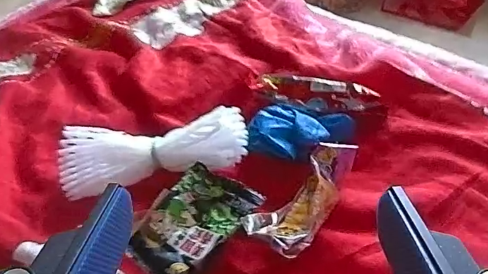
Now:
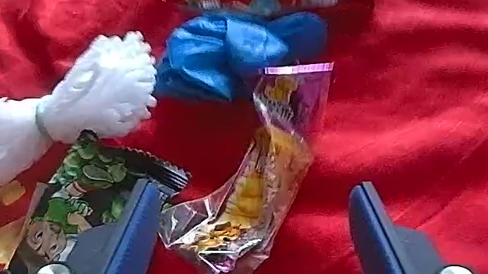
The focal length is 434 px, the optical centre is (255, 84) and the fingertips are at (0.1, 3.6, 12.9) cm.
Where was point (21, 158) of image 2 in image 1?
[133, 175]
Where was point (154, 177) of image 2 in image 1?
[241, 196]
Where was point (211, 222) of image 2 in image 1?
[275, 225]
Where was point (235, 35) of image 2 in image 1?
[300, 120]
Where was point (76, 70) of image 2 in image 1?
[198, 123]
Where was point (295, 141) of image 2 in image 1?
[331, 186]
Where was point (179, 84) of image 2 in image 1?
[263, 144]
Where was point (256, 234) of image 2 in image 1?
[304, 232]
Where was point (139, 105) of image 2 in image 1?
[237, 152]
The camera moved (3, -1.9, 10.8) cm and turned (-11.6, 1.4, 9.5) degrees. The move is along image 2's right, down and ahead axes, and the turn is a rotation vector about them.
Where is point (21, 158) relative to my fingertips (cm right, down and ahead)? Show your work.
Same point in image 1: (133, 175)
Lens distortion: too large to triangulate
Depth by eye ≈ 18.9 cm
Right of the camera ≈ -11.5 cm
Down from the camera ≈ 3.6 cm
Offset = (right, down, depth) - fingertips = (-11.5, 3.6, 18.9) - (0.1, 3.6, 12.9) = (-11.6, 0.0, 6.0) cm
Between the fingers? no
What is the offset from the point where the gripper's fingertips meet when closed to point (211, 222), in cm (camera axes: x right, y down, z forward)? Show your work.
Same point in image 1: (275, 225)
Lens distortion: small
Corrected for the turn = (275, 225) rotated by (11.6, -1.4, -9.5) degrees = (279, 129)
Shift in y = 129 - 222 = -93 px
Pixels from centre = 129 - 84 = 45 px
Depth = (focal length * move down - pixels from centre * move ahead) / shift = (434 * (-1.9) - 45 * 10.8) / (-93) = (-824.6 - 486) / (-93) = -1310.6 / (-93) = 14.1 cm
Right of the camera ≈ -1.5 cm
Down from the camera ≈ 4.7 cm
Offset = (right, down, depth) - fingertips = (-1.5, 4.7, 14.1) - (0.1, 3.6, 12.9) = (-1.6, 1.1, 1.2) cm
Between the fingers? maybe
